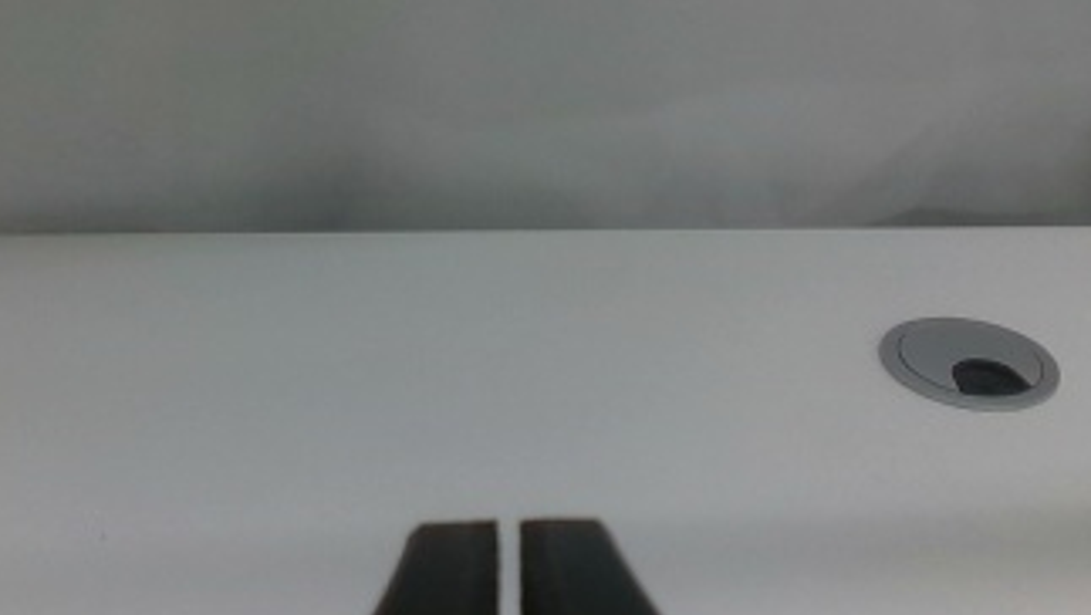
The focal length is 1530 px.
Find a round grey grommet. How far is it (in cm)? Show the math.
Pixel: (967, 363)
Endpoints: (882, 349), (1058, 379)
Size in pixels = √((1058 - 882)² + (379 - 349)²) = 179 px
Actual size ≈ 5.7 cm
Distance = focal length × actual size / size in pixels = 1530 × 5.7 / 179 = 48.7 cm
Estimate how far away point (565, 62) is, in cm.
60.1
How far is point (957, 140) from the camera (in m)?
0.646
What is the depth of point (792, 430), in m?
0.477
